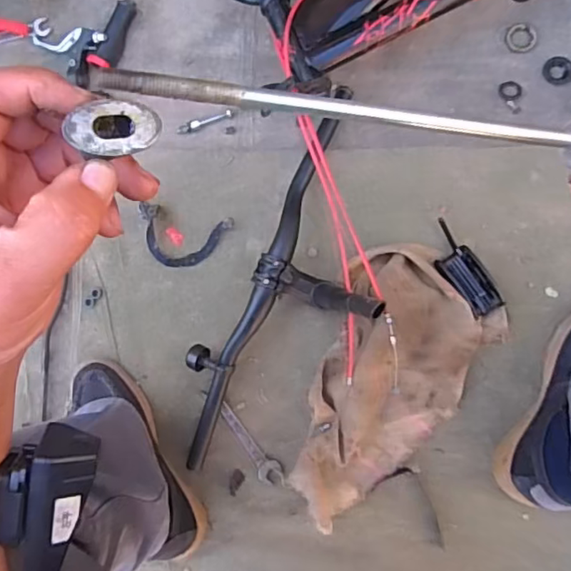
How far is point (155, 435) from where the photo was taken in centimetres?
75.7

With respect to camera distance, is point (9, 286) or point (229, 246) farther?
point (229, 246)

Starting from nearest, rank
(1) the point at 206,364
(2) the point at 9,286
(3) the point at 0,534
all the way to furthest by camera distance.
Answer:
(2) the point at 9,286
(3) the point at 0,534
(1) the point at 206,364

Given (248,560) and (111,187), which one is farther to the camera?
(248,560)

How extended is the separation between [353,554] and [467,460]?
7.09 inches

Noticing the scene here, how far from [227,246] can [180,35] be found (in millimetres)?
303

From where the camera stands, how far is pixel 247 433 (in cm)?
75.4

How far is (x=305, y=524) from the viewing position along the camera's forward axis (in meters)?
0.729

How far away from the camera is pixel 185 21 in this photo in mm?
759

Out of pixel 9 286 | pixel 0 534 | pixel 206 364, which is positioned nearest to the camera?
pixel 9 286

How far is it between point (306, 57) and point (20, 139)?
1.682ft

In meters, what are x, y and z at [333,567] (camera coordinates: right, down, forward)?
(0.054, 0.341, 0.732)

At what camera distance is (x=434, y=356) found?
0.722m

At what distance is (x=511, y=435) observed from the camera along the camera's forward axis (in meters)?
0.754

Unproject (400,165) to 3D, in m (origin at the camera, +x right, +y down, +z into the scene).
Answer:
(0.145, -0.157, 0.752)

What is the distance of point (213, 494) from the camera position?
74.7 cm

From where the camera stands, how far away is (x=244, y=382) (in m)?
0.765

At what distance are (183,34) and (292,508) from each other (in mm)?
641

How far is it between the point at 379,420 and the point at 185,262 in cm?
31.6

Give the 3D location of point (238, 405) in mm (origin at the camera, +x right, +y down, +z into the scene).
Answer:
(-65, 158, 763)

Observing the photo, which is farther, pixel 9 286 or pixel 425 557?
pixel 425 557

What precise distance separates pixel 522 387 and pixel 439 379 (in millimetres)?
109

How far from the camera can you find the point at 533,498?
697 millimetres
